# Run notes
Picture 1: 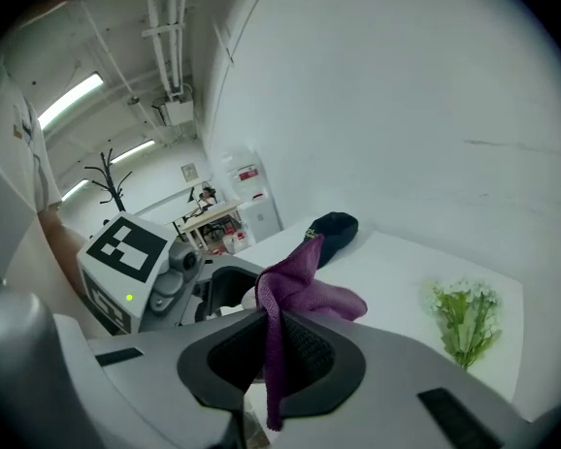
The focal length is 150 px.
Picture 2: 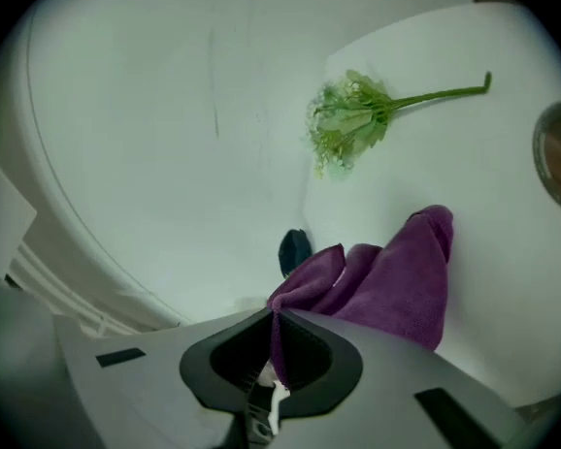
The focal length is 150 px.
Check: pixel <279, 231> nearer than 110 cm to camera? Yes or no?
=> yes
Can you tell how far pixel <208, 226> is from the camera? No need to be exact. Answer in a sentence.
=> From the viewpoint of this photo, pixel <208, 226> is 66 cm away.
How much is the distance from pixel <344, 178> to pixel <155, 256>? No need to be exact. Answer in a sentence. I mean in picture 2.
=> The Euclidean distance from pixel <344, 178> to pixel <155, 256> measures 110 cm.
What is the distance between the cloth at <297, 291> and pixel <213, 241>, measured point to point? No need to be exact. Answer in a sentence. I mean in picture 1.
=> Between the cloth at <297, 291> and pixel <213, 241>, the distance is 359 cm.
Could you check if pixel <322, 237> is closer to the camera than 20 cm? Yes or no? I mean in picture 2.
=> no
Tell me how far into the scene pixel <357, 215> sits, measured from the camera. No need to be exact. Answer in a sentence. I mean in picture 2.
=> The depth of pixel <357, 215> is 25 cm.
